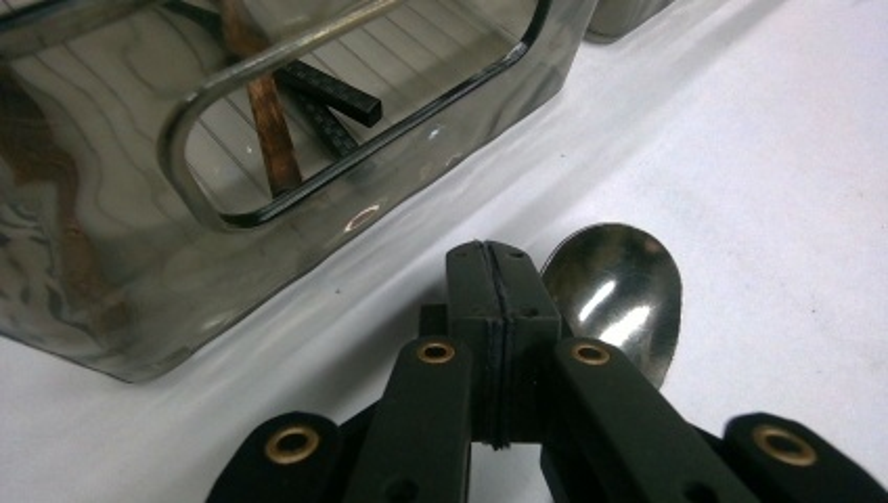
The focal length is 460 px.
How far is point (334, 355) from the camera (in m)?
0.107
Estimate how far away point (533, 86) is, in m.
0.131
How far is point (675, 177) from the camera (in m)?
0.140
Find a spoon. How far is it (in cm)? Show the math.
Position in the image: (614, 292)
Edge pixels: (557, 249), (678, 328)
Size in the image = √((678 − 557)² + (328 − 249)²) = 145 px
Actual size ≈ 2.8 cm
Depth = focal length × actual size / size in the image = 460 × 2.8 / 145 = 8.9 cm
